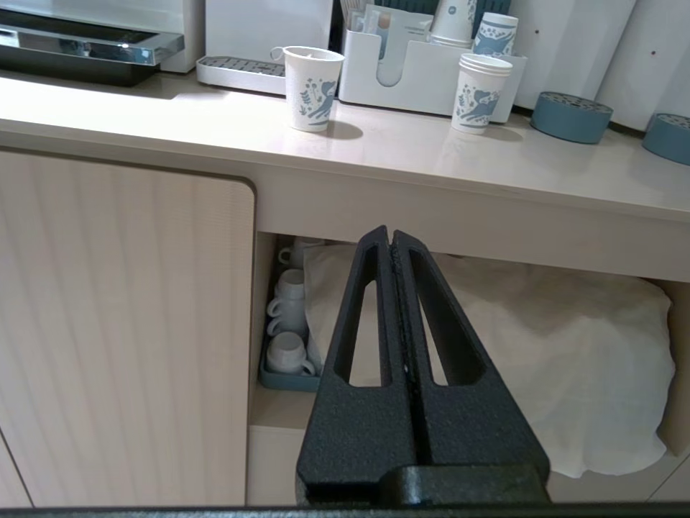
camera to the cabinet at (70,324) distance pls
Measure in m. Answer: 0.650
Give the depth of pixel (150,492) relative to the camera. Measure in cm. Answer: 88.3
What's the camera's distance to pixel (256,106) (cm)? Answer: 65.8
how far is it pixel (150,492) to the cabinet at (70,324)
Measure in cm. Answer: 41.9
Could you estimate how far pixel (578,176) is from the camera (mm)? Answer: 618
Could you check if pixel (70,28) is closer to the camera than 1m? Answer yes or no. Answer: Yes.
